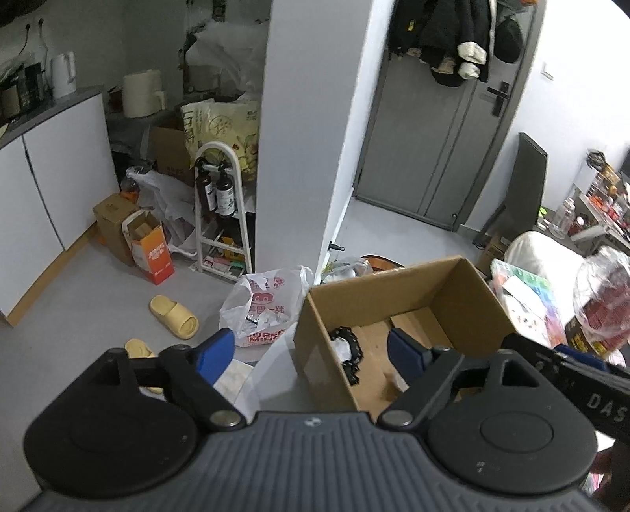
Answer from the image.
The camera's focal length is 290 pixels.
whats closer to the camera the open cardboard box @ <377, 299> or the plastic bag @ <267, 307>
open cardboard box
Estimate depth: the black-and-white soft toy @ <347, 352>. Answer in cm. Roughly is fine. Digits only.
29
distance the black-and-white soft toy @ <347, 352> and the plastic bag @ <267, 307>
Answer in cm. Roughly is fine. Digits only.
73
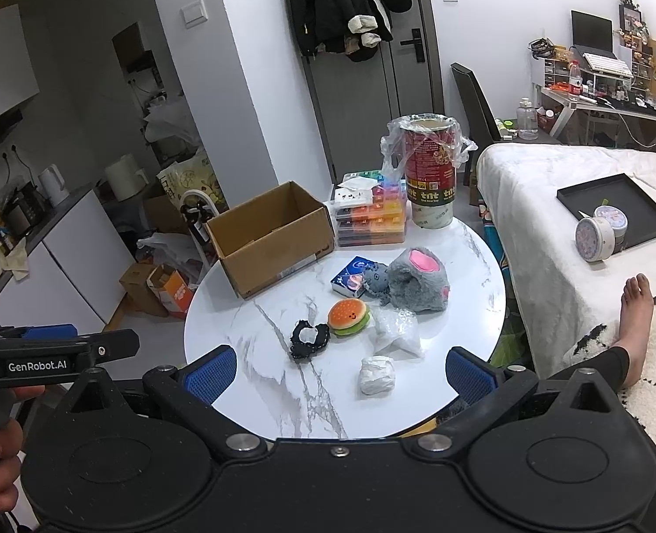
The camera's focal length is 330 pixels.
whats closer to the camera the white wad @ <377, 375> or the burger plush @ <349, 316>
white wad
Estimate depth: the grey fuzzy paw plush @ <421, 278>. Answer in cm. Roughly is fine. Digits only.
43
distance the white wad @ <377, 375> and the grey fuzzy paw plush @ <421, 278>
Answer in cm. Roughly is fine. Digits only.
14
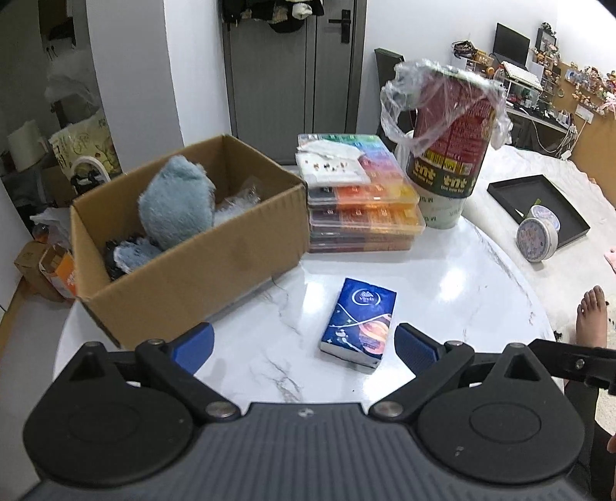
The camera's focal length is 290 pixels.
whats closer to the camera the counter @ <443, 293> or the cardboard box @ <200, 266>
cardboard box
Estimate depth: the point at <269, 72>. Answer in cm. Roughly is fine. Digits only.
141
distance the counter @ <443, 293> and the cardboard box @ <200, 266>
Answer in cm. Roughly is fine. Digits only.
24
